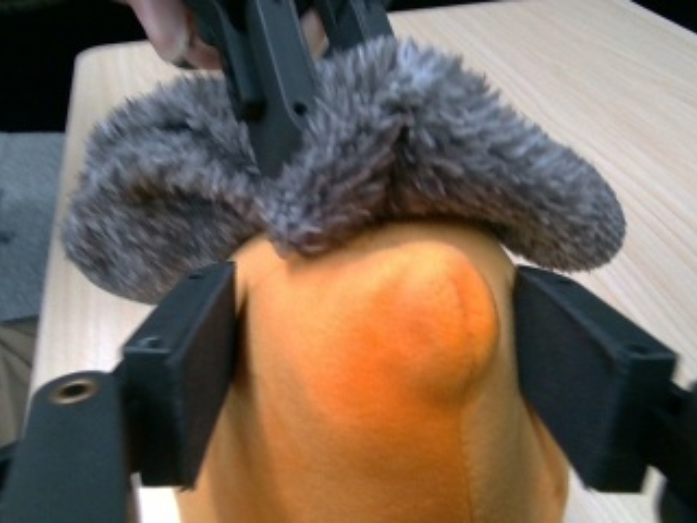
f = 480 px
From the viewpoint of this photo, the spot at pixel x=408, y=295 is 85 mm away.
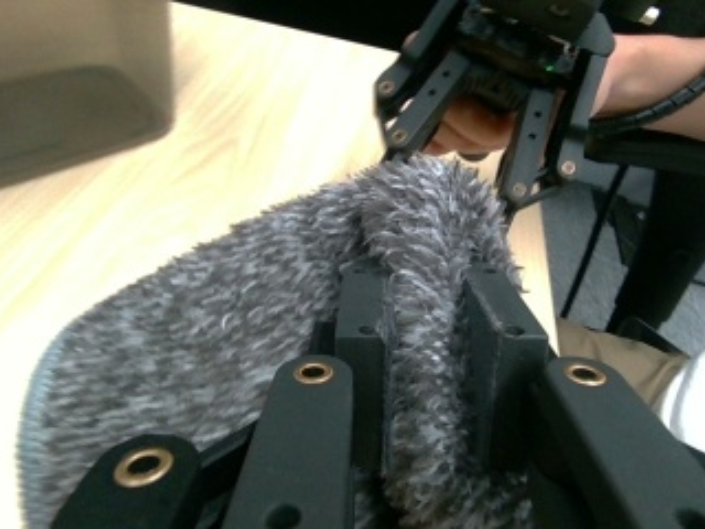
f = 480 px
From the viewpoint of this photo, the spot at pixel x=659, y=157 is 347 mm away.
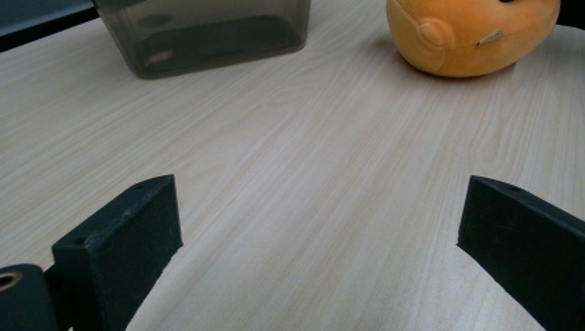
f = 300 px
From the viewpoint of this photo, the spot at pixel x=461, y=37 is 253 mm away.
